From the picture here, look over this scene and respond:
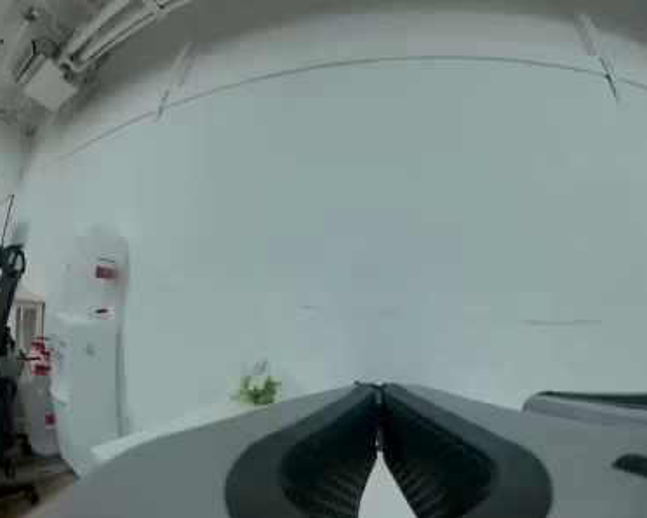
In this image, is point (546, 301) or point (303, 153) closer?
point (546, 301)

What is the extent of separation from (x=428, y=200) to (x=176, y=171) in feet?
4.374

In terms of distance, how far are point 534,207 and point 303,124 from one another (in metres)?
1.019

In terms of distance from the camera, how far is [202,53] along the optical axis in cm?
162.3

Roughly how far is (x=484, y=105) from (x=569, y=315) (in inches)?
34.75

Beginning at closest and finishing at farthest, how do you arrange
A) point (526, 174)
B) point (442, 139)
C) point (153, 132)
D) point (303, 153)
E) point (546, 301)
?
point (546, 301)
point (526, 174)
point (442, 139)
point (303, 153)
point (153, 132)

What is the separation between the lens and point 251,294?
106.0 centimetres

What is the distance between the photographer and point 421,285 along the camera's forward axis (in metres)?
0.830

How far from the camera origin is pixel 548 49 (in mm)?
767

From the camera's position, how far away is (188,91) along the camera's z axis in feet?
5.035

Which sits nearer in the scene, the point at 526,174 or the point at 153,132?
the point at 526,174

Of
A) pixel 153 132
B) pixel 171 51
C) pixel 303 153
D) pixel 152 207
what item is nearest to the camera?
pixel 303 153

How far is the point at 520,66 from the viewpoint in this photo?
31.91 inches

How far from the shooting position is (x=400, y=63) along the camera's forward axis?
1.018m

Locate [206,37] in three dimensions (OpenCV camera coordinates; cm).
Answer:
(-100.0, -171.5, 168.2)

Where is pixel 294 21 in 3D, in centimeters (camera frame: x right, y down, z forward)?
(-24.8, -148.7, 134.7)

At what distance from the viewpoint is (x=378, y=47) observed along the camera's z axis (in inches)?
42.46

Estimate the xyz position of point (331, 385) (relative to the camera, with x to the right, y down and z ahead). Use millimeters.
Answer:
(17, 446, 882)

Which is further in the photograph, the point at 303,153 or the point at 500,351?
the point at 303,153

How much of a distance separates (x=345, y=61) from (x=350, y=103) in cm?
29.2

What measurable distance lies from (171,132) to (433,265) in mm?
1693

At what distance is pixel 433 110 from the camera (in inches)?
36.24

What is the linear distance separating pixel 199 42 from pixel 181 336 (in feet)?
7.020
